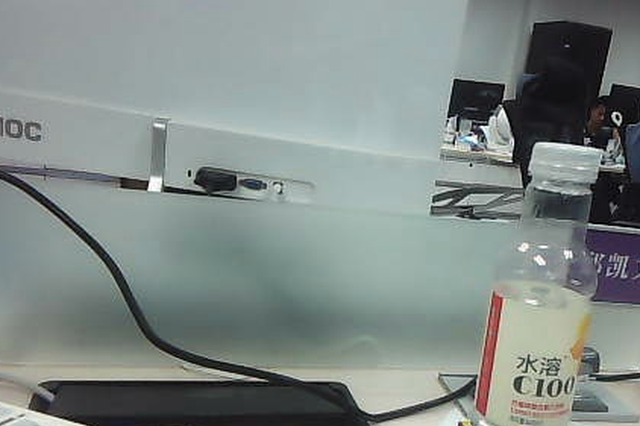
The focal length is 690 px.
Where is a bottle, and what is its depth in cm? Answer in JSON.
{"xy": [537, 326], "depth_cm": 42.0}
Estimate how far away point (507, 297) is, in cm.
42.6
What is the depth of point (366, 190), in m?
0.787
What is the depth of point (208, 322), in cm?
65.3
